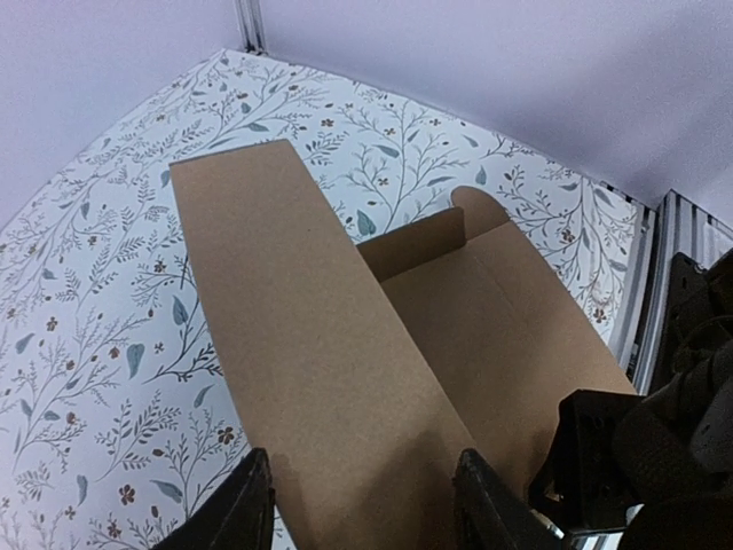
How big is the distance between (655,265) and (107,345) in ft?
1.939

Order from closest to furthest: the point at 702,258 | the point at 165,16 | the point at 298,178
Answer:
the point at 298,178 → the point at 702,258 → the point at 165,16

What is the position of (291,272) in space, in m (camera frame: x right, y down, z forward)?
(-0.025, 0.001, 0.137)

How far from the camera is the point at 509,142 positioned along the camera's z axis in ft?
1.468

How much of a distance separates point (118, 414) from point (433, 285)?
0.303 m

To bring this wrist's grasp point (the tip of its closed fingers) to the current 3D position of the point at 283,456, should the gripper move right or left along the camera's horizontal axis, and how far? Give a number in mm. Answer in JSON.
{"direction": "left", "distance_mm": 23}

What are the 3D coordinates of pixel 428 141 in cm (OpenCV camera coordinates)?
(7.8, -15.2, 44.5)

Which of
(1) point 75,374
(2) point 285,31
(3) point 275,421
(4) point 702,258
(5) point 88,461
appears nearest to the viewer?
(3) point 275,421

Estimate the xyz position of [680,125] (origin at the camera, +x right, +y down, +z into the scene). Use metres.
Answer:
(0.391, -0.176, 0.348)

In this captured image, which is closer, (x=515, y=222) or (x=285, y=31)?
(x=515, y=222)

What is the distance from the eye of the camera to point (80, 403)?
0.278 metres

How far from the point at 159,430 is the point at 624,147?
0.604 m

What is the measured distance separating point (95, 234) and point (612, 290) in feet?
1.848

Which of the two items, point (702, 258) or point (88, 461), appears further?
point (702, 258)

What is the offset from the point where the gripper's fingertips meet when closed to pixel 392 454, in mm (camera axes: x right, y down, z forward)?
(8, 1, 11)

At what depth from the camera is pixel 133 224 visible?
1.265ft

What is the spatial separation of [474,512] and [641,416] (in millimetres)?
107

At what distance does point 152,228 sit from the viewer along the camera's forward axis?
381 mm

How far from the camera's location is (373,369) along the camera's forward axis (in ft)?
0.390

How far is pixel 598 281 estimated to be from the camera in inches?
13.45

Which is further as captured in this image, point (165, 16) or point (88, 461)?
point (165, 16)

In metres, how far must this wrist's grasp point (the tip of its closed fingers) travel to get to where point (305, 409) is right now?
0.026

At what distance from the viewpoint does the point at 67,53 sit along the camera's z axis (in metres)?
0.368

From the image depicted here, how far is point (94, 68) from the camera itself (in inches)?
16.45

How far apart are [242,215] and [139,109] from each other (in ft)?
1.717

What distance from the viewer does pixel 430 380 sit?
118 mm

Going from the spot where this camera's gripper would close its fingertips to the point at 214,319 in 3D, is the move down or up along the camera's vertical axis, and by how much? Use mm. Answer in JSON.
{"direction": "up", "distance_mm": 36}
